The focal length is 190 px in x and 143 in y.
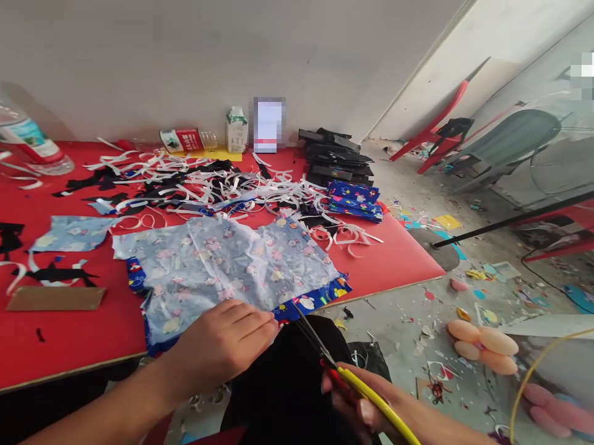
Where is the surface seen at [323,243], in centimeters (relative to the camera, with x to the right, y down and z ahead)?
(4.8, 5.6, 39.9)

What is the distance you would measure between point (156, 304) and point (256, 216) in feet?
0.829

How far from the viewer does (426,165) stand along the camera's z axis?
7.080 ft

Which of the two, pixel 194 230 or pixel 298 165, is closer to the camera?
pixel 194 230

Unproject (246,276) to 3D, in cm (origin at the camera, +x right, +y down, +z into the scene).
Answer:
(-8.3, 11.5, 29.9)

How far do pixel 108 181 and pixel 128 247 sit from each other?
0.210m

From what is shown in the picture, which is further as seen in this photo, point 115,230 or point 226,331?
point 115,230

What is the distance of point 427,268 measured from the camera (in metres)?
0.445

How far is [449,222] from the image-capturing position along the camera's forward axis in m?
1.842

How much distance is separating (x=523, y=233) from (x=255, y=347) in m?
3.073

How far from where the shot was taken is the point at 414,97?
2132 mm

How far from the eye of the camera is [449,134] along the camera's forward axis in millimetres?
2005

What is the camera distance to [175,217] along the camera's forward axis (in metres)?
0.340

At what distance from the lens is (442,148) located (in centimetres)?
214.1

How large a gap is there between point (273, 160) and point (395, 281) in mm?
497

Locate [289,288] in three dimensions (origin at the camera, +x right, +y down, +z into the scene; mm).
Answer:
(-14, 137, 304)

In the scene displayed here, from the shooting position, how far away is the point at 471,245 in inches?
73.09

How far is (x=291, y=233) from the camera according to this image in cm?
38.4

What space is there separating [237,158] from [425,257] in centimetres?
55.9

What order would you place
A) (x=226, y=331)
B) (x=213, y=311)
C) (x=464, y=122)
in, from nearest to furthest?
(x=226, y=331), (x=213, y=311), (x=464, y=122)

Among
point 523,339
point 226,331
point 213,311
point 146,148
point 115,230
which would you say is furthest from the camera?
point 523,339

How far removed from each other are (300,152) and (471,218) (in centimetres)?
217.0
